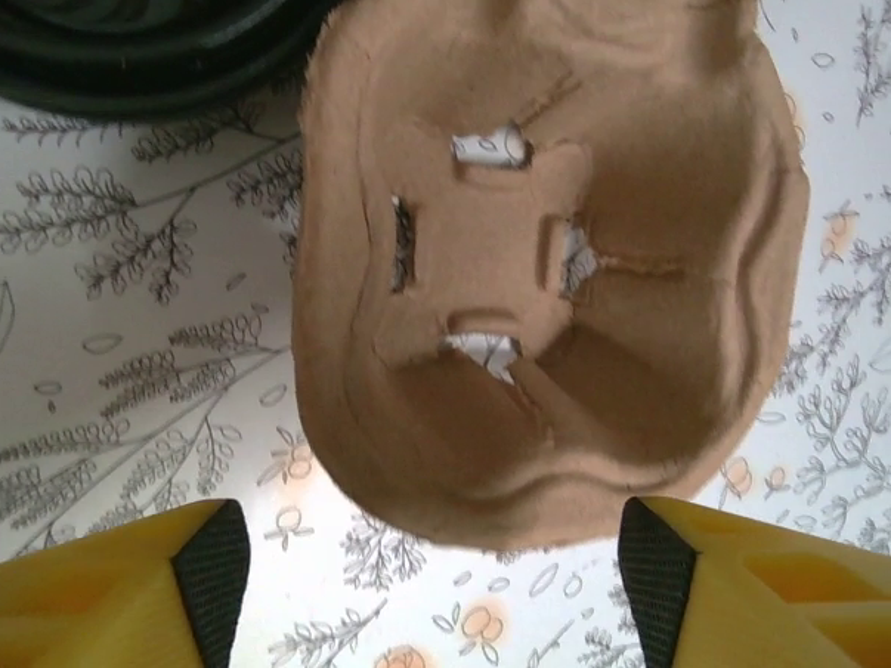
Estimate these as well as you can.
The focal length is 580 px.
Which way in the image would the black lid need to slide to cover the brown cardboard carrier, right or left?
Right

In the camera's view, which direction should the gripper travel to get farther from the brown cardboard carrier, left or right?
Left

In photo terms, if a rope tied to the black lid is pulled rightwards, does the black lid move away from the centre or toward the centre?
Toward the centre

